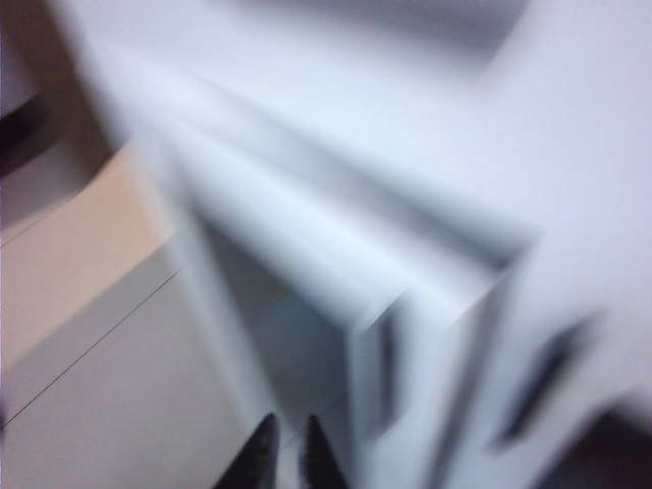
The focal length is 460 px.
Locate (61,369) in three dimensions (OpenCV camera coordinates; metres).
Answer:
(-0.730, 0.341, 1.257)

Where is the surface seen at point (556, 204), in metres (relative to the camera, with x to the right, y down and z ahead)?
(0.096, -0.016, 0.198)

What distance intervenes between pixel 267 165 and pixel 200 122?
6.7 centimetres

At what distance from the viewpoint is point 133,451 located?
3.576 ft

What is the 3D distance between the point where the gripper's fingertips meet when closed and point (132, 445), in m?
1.19

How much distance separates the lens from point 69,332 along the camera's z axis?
4.383ft

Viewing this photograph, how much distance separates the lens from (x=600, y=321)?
22.6 centimetres

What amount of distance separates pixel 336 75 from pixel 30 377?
137.9cm

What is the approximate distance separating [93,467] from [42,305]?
1.855ft

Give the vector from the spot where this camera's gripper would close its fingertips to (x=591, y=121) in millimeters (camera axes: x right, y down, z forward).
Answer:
(101, -80, 70)

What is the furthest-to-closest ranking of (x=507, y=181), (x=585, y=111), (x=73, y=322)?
(x=73, y=322)
(x=507, y=181)
(x=585, y=111)

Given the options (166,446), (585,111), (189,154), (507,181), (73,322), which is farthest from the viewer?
(73,322)

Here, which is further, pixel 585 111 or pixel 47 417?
pixel 47 417

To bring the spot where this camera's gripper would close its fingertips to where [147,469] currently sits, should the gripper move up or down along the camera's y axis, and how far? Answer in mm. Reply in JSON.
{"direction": "down", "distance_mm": 478}

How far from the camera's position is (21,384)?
1.24 m

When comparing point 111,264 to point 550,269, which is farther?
point 111,264

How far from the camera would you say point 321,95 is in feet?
0.80

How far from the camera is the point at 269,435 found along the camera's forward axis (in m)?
0.09

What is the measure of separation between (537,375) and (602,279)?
0.329ft

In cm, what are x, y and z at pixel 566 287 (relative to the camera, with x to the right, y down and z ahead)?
(11.4, 2.2, 22.5)

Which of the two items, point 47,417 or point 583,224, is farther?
point 47,417

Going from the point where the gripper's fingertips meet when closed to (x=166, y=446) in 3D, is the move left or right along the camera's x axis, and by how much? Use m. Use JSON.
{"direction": "left", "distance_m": 0.379}

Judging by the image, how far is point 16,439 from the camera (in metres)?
1.13

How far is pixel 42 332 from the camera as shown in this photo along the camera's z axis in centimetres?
134.1

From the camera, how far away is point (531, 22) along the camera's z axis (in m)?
0.16

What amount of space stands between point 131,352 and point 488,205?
49.87 inches
